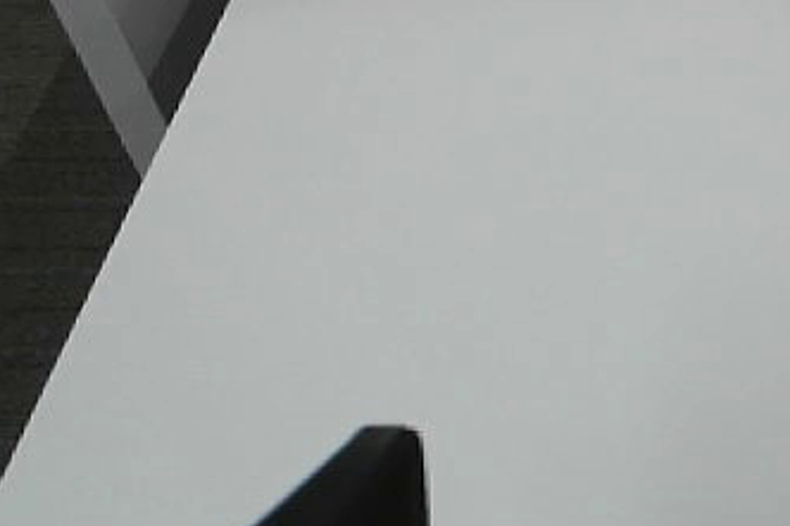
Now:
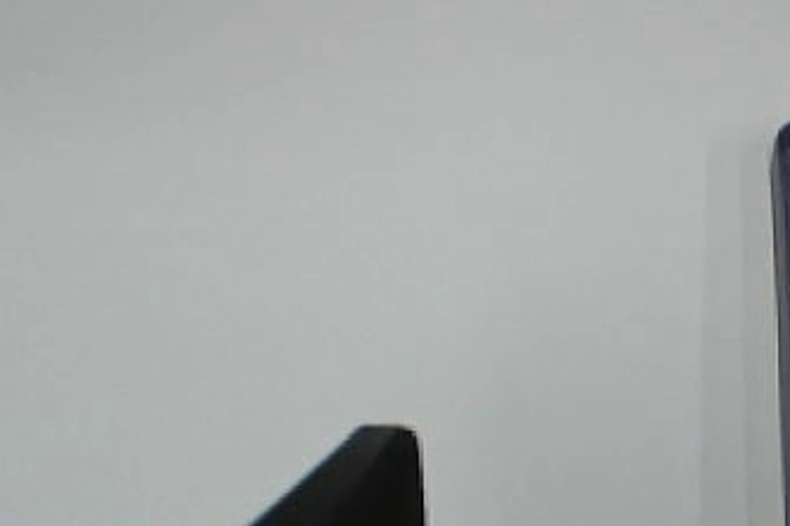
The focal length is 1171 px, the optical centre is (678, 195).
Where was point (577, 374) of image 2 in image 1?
out of view
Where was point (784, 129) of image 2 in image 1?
out of view
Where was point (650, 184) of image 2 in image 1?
out of view
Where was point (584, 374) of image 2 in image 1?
out of view
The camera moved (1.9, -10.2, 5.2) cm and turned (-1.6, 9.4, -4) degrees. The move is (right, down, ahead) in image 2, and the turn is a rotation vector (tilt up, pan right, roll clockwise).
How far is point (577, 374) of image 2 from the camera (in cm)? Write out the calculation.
In image 1: out of view, so can't triangulate
Depth: about 46.3 cm
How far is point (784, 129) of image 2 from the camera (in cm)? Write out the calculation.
In image 1: out of view, so can't triangulate
Depth: about 56.0 cm
